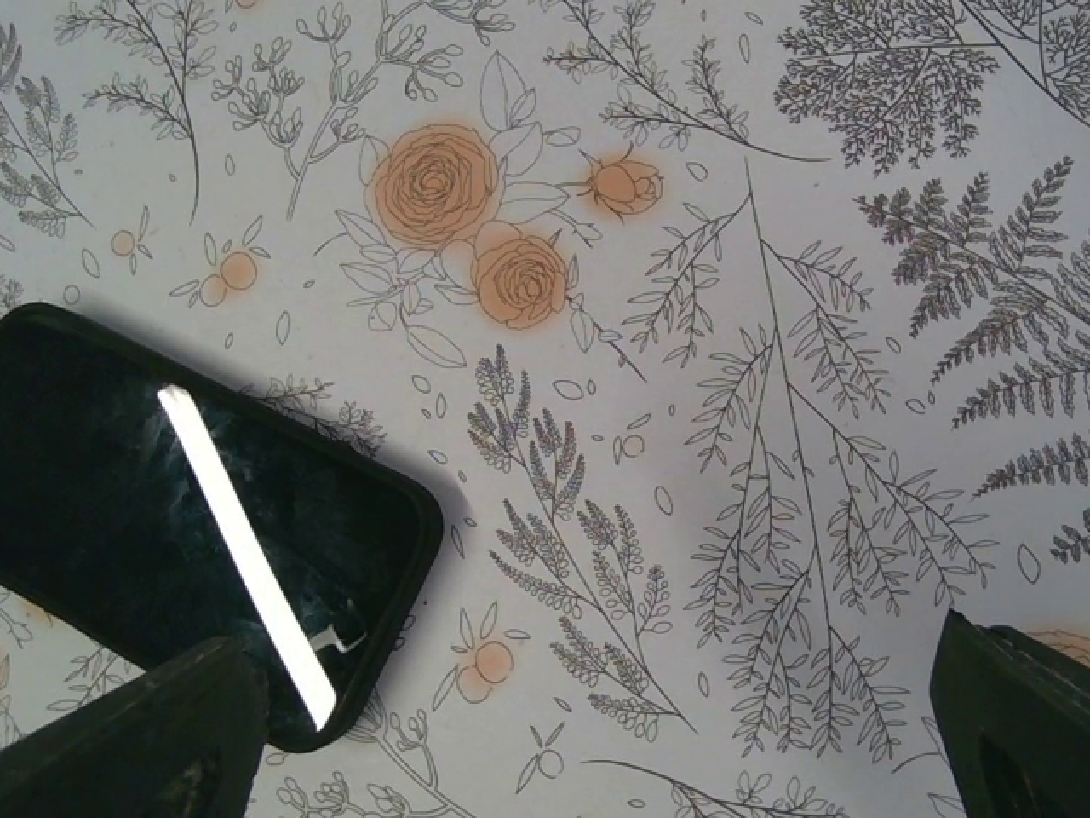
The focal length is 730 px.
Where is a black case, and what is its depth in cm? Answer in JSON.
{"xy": [40, 314], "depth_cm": 21.4}
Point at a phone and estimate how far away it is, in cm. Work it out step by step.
Pixel: (91, 438)
Edge pixels: (107, 645), (245, 396)
Size in pixels = sqrt((245 - 107)^2 + (645 - 396)^2) = 285 px
Physical size ≈ 7.6 cm
Depth = focal length * physical size / size in pixels = 730 * 7.6 / 285 = 19.5 cm
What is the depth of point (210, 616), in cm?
19.4
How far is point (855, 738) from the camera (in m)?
0.18
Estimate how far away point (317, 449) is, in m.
0.20
